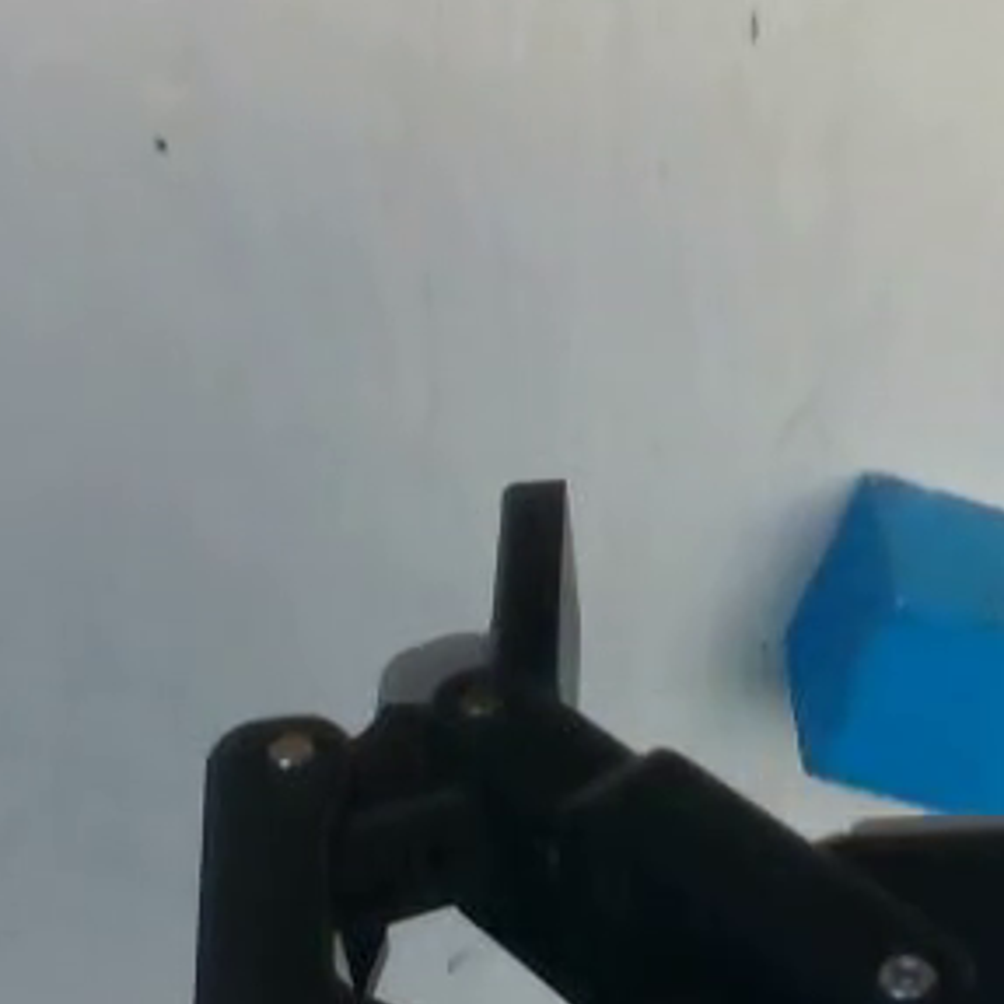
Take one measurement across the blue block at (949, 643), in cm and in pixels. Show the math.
True size ~ 6.7 cm
Opposite edges: (897, 800), (994, 508)
Apparent size = sqrt((994 - 897)**2 + (800 - 508)**2) = 308 px
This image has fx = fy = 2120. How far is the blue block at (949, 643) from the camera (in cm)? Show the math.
Depth = focal length * true size / apparent size = 2120 * 6.7 / 308 = 46.1 cm
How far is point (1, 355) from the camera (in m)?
0.431
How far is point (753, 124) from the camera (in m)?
0.406
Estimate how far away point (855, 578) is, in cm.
44.5
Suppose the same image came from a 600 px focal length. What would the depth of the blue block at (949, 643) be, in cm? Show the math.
Depth = focal length * true size / apparent size = 600 * 6.7 / 308 = 13.1 cm
